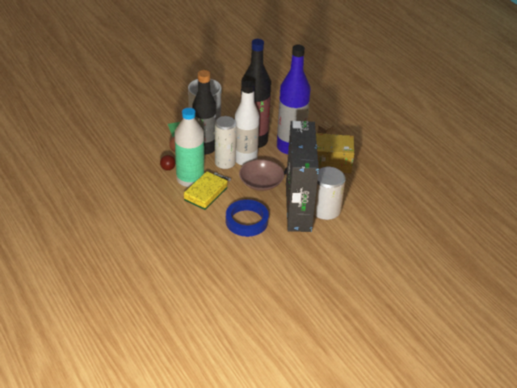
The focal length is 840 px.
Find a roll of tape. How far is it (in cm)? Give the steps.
Location: (246, 207)
Opposite edges: (225, 218), (267, 218)
Apparent span = 267 - 225 = 42 px
Physical span ≈ 9.9 cm
Distance = focal length · physical span / apparent span = 840 · 9.9 / 42 = 198.0 cm
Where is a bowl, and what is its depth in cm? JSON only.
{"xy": [261, 175], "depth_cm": 212.4}
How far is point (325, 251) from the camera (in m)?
1.938
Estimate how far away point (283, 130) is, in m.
2.151
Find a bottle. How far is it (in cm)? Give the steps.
Location: (292, 98)
Opposite edges: (280, 98), (309, 100)
Apparent span = √((309 - 280)² + (100 - 98)²) = 29 px
Physical span ≈ 7.2 cm
Distance = focal length · physical span / apparent span = 840 · 7.2 / 29 = 208.6 cm
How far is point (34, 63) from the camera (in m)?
2.464
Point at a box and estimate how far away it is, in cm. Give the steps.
Location: (301, 176)
Opposite edges: (298, 231), (306, 121)
Apparent span = √((306 - 298)² + (231 - 121)²) = 110 px
Physical span ≈ 25.9 cm
Distance = focal length · physical span / apparent span = 840 · 25.9 / 110 = 197.8 cm
